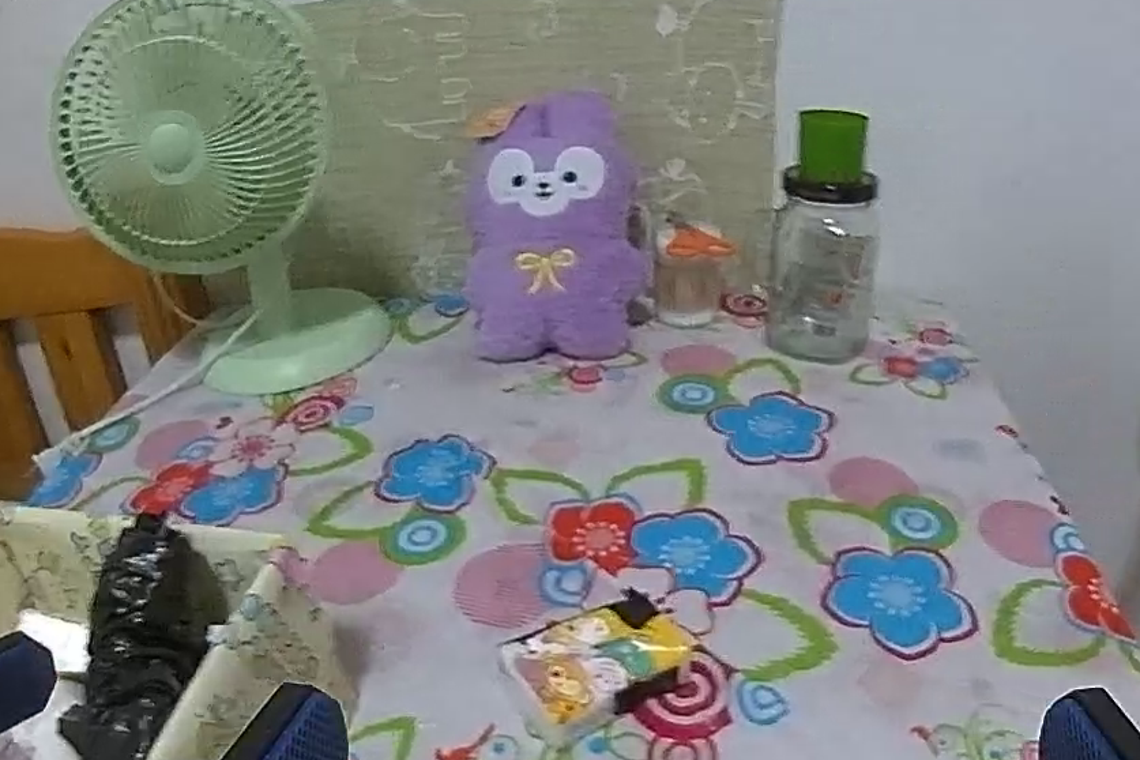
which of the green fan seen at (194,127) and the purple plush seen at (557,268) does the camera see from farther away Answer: the purple plush
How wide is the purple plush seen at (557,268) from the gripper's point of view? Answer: 12.3 cm
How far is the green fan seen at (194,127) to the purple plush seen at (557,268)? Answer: 28.3 cm
